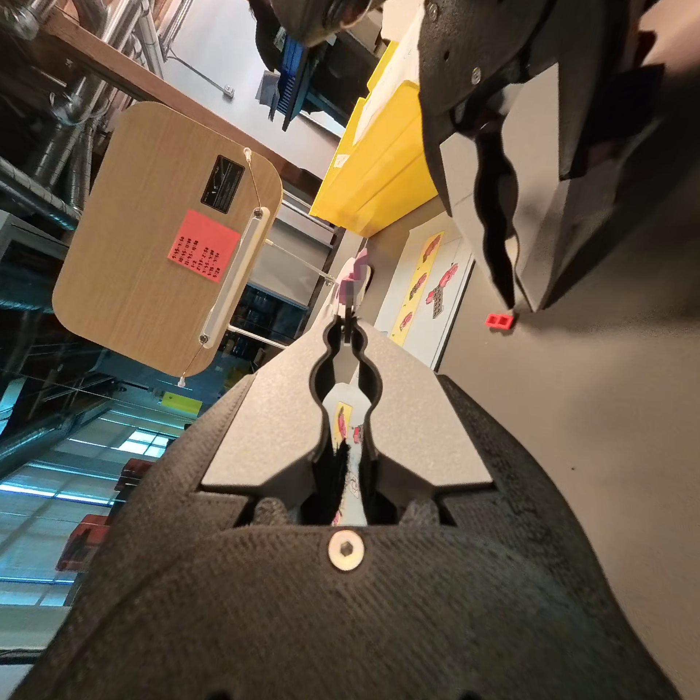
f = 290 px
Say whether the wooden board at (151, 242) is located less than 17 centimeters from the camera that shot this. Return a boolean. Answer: false
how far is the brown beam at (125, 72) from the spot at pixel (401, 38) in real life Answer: 304.2 centimeters
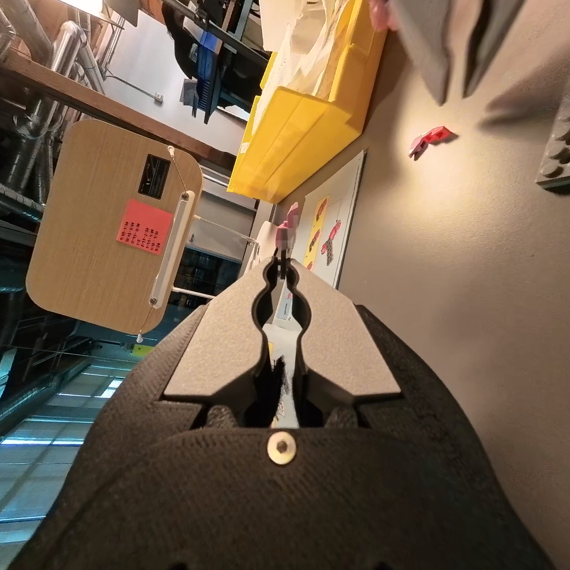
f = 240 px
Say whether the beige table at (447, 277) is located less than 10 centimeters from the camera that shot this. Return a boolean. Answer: false
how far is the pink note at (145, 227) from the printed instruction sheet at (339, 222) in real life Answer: 35.3 centimeters
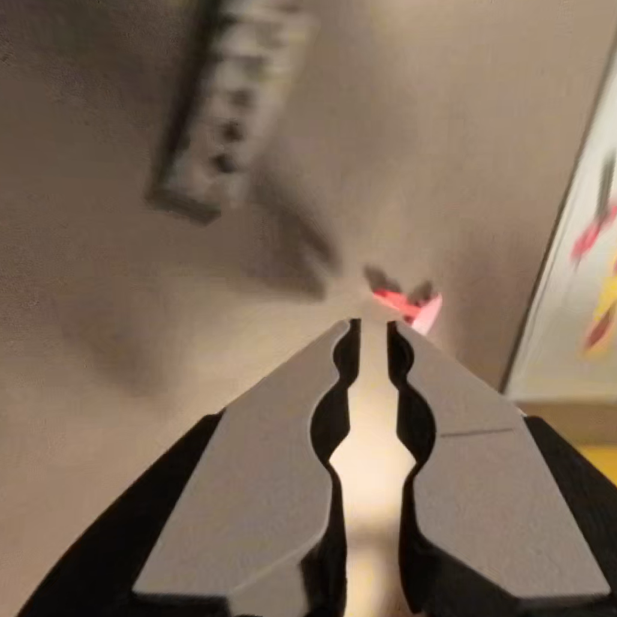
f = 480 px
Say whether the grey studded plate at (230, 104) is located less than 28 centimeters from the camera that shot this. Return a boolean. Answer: true
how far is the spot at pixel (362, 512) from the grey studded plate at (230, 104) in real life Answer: 15.4 centimeters
